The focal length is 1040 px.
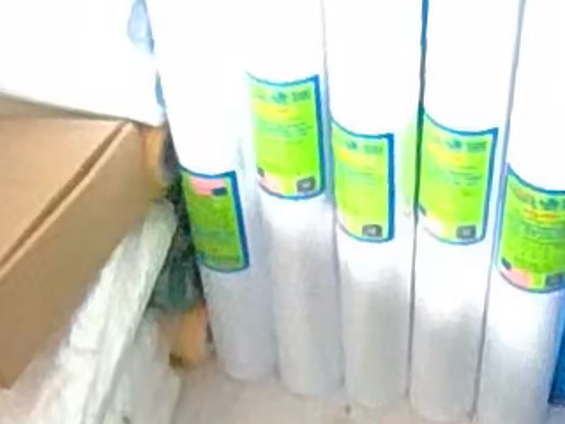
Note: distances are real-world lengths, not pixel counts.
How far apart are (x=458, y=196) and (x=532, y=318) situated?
0.121m

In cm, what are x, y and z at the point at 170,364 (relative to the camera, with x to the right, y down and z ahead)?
(-9.5, 13.0, 89.7)

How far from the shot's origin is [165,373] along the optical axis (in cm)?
88.7

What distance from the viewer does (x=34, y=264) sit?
26.15 inches

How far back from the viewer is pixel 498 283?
0.770m

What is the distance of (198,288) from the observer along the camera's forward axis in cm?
90.3

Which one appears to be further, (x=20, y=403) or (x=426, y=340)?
(x=426, y=340)

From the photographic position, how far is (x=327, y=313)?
0.880m

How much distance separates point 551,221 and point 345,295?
0.219m

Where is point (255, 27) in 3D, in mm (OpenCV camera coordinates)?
(-18, -122, 691)

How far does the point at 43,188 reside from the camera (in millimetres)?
718

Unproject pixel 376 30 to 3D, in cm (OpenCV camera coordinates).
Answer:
(6.0, -11.4, 65.2)

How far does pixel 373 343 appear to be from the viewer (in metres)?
0.894

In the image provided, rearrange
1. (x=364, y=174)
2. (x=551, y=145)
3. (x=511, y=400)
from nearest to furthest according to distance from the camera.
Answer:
(x=551, y=145) → (x=364, y=174) → (x=511, y=400)

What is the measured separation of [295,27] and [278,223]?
0.608 ft

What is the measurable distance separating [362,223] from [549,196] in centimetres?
14.0

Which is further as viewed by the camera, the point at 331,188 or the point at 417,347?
the point at 417,347

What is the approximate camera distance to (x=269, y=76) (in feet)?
2.319

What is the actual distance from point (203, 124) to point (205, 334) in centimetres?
24.1

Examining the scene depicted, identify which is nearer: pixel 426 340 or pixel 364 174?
pixel 364 174

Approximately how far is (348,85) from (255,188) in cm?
13.6

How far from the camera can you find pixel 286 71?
702mm

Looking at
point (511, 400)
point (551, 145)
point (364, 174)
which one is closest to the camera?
point (551, 145)
